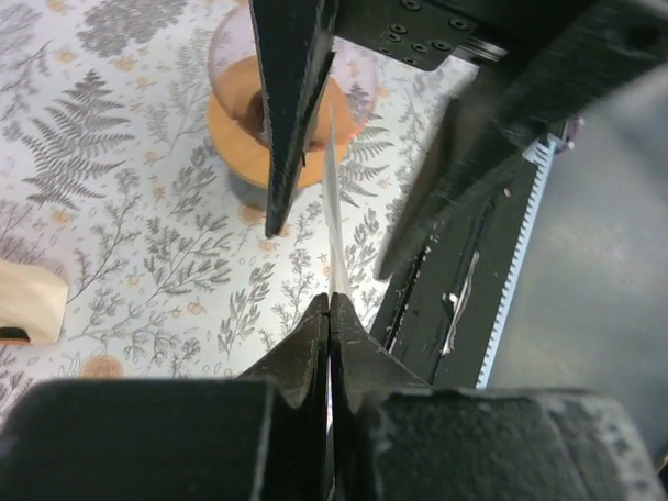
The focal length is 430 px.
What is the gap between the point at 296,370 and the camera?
0.269 ft

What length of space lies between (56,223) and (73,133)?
9.8 cm

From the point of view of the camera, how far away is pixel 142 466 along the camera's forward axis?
3.0 cm

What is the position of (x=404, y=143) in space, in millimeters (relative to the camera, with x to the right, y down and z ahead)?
(90, -135, 542)

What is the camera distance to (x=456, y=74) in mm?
582

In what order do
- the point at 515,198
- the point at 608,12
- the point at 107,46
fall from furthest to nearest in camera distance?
the point at 515,198
the point at 107,46
the point at 608,12

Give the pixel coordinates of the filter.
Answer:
[335, 231]

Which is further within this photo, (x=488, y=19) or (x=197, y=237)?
(x=197, y=237)

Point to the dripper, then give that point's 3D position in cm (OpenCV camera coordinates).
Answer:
[251,132], at (-6.7, -9.6, 34.7)

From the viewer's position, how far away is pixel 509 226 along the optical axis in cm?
55.3

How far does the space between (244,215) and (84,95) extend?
0.701ft

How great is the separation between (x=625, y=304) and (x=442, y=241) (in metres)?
0.281

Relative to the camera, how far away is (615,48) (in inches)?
3.25

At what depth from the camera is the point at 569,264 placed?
567mm

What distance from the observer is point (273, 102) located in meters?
0.119

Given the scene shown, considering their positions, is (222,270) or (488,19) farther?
(222,270)

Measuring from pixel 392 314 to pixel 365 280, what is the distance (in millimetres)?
51

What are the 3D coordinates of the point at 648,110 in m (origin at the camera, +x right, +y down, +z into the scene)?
(0.486, -0.216, 0.654)

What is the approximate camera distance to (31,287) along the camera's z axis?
39.9 centimetres
